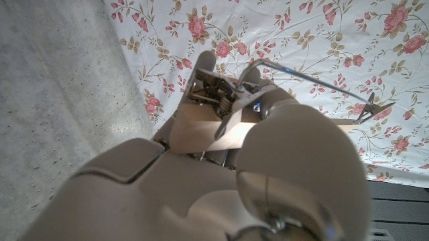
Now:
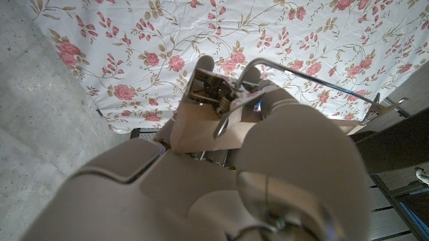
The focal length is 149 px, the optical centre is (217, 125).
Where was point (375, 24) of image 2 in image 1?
out of view
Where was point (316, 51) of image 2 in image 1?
[382, 93]
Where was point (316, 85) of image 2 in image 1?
[388, 130]
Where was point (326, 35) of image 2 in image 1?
[394, 78]
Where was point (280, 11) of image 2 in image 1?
[334, 60]
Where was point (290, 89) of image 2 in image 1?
[352, 134]
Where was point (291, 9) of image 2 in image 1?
[347, 58]
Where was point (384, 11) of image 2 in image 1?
out of view
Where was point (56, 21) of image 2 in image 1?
[150, 84]
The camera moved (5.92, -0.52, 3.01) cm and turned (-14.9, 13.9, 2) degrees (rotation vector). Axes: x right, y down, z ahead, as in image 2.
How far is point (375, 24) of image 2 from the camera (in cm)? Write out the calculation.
Match in image 1: out of view, so can't triangulate
Estimated depth ≈ 55.9 cm
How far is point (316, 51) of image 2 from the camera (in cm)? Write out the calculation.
Match in image 1: (382, 93)
Lens distortion: small, but non-square pixels can throw off triangulation
Estimated depth ≈ 60.8 cm
